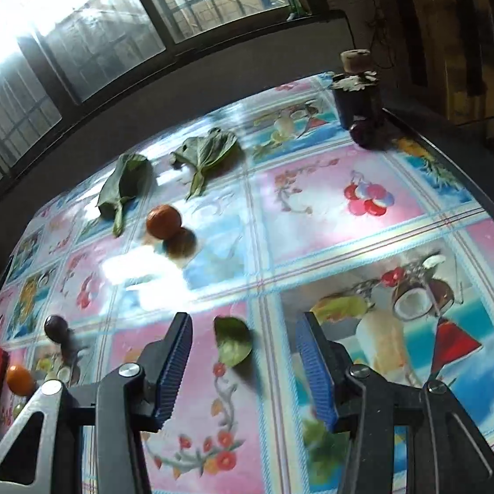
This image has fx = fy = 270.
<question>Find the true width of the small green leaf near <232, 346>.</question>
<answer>24 mm.</answer>
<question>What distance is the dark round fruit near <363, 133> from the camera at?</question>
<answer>240 mm.</answer>
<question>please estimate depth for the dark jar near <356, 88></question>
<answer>232 mm.</answer>
